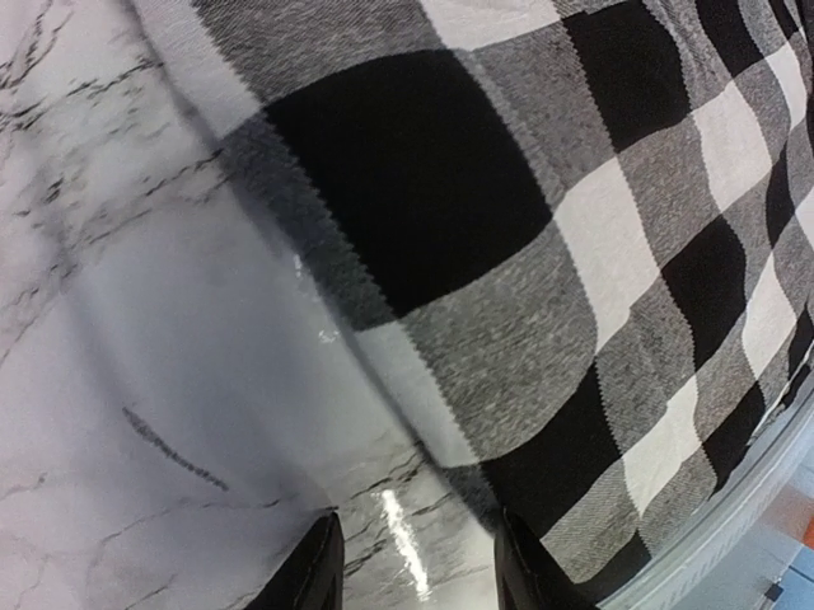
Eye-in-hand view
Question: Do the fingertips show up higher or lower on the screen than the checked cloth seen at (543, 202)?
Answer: lower

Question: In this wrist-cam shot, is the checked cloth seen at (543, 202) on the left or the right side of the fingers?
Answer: right

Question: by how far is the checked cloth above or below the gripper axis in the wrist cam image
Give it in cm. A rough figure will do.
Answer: up by 7

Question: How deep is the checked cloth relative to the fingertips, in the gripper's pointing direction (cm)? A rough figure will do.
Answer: 3

